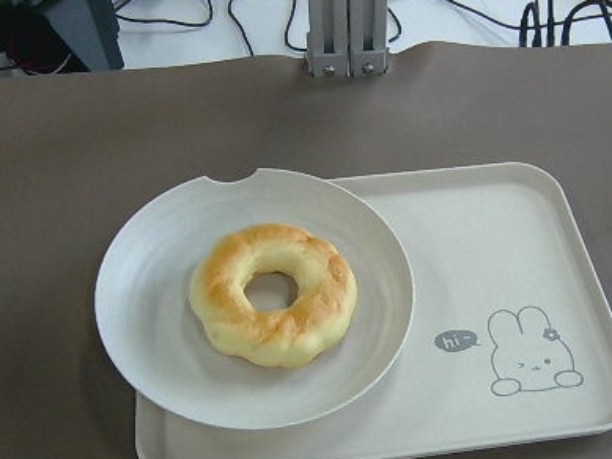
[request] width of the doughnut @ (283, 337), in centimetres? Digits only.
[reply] 10.3
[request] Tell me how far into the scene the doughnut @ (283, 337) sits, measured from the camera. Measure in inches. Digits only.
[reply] 17.4
